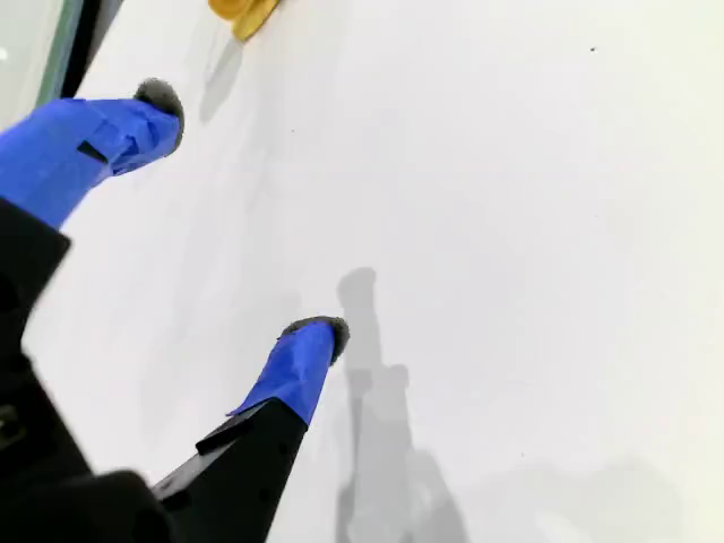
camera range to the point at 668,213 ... 12 cm
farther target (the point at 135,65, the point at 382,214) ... The point at 135,65
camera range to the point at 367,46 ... 20 cm
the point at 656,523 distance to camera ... 11 cm
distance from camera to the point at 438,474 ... 15 cm
